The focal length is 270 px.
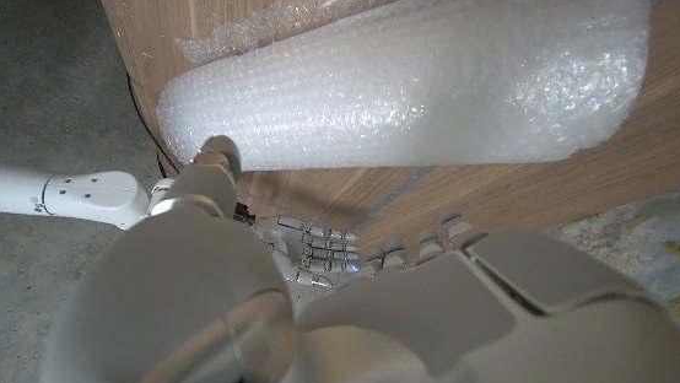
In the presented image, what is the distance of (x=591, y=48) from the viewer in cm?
16.2

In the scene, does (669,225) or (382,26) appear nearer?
(382,26)

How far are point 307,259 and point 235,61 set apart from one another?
1.067ft

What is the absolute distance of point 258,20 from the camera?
32.1 cm

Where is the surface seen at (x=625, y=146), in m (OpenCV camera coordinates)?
(0.335, -0.048, 0.315)

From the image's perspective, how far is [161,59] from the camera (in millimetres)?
418

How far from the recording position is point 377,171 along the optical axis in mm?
476

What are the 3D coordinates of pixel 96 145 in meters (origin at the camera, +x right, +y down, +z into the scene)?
(-0.827, -0.141, 0.956)

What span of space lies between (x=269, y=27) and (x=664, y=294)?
0.530m

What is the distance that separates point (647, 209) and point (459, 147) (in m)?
0.349

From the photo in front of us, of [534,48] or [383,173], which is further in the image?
[383,173]

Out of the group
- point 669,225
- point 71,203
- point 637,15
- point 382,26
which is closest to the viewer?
point 637,15

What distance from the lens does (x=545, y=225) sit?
1.558 feet

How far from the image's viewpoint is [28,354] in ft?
2.226

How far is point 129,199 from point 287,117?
310mm

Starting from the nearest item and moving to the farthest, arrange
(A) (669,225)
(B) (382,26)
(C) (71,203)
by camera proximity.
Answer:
(B) (382,26) → (A) (669,225) → (C) (71,203)

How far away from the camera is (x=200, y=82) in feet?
1.075

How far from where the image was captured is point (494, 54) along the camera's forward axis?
182 mm

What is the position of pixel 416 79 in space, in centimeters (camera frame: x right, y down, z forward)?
(5.8, -7.7, 20.7)

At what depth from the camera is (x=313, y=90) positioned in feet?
0.827

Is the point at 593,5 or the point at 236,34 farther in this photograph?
the point at 236,34

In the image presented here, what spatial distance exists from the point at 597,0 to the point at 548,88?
0.157 feet

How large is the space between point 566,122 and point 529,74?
0.126 feet
